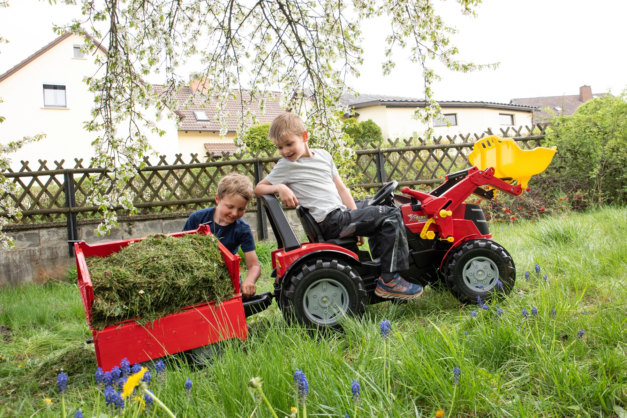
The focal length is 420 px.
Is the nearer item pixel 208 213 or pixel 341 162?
pixel 208 213

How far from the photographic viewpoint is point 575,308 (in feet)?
7.48

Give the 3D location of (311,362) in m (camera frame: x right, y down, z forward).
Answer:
(-0.01, 0.63, 1.70)

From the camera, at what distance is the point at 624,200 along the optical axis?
659 cm

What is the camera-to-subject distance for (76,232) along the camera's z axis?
6.16 metres

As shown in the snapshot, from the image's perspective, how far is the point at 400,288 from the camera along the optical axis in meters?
2.64

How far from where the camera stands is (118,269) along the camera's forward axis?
2.25 m

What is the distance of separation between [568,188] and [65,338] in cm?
732

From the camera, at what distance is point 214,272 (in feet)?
7.82

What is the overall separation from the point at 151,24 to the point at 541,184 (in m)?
6.45

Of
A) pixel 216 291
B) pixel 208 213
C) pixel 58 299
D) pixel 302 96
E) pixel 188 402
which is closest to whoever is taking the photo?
pixel 188 402

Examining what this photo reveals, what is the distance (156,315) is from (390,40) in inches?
155

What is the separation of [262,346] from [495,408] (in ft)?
3.32

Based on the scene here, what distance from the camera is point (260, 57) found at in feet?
18.1

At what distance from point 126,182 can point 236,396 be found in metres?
3.18

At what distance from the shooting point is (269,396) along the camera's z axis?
1.51 metres

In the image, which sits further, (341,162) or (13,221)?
(13,221)

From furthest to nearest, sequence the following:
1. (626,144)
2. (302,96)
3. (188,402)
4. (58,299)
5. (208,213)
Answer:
1. (626,144)
2. (302,96)
3. (58,299)
4. (208,213)
5. (188,402)

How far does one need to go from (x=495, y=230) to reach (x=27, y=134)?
65.7 ft

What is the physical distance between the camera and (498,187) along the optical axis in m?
2.85

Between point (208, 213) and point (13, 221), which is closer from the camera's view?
point (208, 213)

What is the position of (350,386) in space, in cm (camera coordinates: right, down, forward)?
(13, 61, 144)

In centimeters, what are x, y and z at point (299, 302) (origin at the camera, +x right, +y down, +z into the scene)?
(-8, 55, 247)
